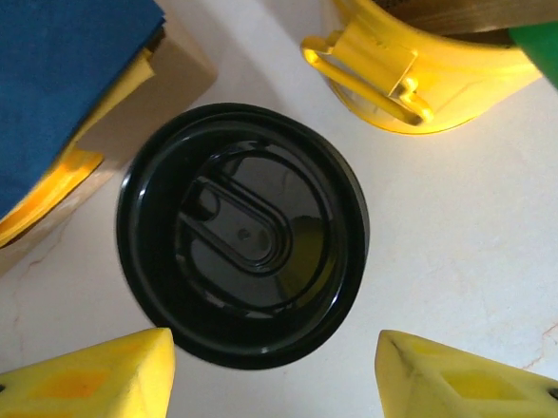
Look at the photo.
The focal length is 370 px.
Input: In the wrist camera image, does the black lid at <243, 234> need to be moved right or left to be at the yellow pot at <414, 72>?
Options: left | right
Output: right
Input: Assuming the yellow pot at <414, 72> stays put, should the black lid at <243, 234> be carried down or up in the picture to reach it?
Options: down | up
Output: up
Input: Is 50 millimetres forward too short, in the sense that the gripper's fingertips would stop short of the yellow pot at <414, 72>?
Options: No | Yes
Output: No
